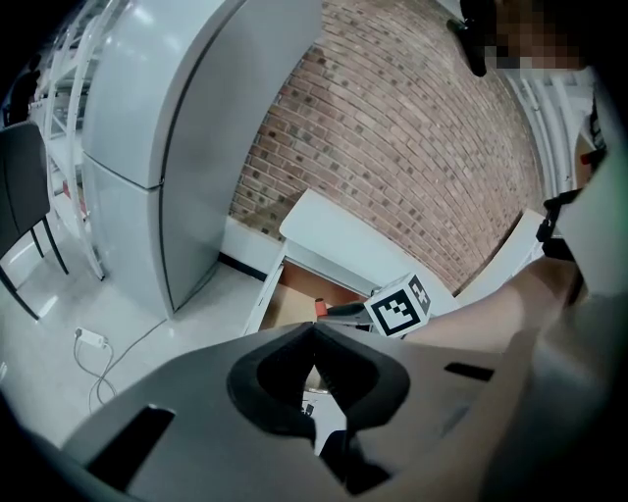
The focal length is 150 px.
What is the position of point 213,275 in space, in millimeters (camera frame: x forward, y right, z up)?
(904, -679, -162)

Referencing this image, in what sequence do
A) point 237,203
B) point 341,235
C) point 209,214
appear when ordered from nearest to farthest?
point 341,235 < point 209,214 < point 237,203

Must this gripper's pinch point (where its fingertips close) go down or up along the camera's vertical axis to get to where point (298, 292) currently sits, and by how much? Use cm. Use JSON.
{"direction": "down", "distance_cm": 9.1}

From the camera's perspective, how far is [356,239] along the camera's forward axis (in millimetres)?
520

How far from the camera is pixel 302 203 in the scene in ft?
1.59

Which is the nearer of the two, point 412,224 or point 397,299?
point 397,299

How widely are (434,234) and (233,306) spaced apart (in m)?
1.47

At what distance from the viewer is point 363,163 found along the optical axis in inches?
28.19

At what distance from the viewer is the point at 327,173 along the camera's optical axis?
75.4 cm

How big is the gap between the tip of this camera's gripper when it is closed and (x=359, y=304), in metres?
0.21

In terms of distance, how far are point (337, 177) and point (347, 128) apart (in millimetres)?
270

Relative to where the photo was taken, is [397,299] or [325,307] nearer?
[397,299]

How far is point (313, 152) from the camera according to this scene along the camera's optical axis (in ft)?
2.30

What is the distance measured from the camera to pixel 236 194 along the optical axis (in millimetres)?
822

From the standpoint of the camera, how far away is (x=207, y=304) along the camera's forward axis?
0.74 meters

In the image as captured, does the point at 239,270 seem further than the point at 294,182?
Yes

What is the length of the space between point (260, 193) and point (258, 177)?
0.09 m

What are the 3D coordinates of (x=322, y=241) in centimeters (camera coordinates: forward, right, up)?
(33.7, 2.2, 2.2)

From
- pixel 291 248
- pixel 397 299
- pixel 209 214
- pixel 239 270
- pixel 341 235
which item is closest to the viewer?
pixel 397 299

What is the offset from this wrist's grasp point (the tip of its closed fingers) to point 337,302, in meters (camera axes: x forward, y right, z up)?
(0.410, 0.081, -0.133)

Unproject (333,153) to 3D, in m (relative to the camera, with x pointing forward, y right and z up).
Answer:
(0.699, 0.109, 0.521)

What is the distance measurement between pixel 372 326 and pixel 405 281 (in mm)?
80

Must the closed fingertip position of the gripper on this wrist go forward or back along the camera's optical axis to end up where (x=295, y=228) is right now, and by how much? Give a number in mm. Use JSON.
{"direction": "forward", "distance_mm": 199}

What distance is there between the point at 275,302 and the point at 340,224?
0.36 m

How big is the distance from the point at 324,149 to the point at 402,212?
60.8cm

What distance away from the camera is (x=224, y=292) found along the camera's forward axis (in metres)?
0.86

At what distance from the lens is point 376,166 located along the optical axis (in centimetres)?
72.0
